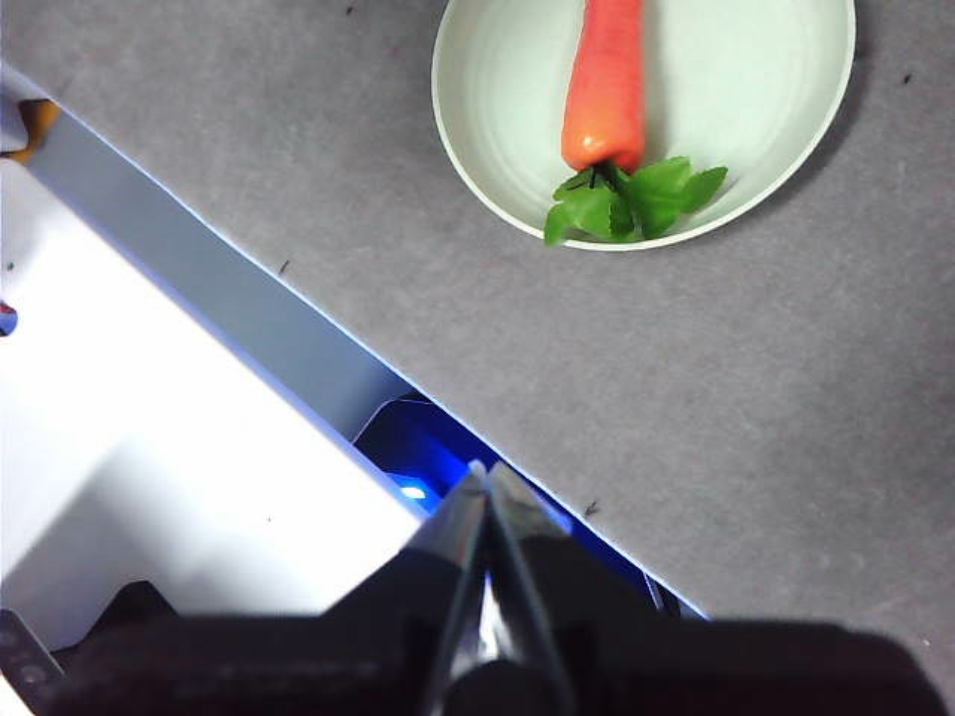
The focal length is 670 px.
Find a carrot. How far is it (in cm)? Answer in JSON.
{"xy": [605, 96], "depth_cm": 31.0}
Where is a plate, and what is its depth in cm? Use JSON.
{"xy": [748, 75], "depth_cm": 32.9}
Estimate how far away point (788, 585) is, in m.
0.297
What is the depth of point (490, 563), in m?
0.115
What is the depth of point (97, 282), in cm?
41.7
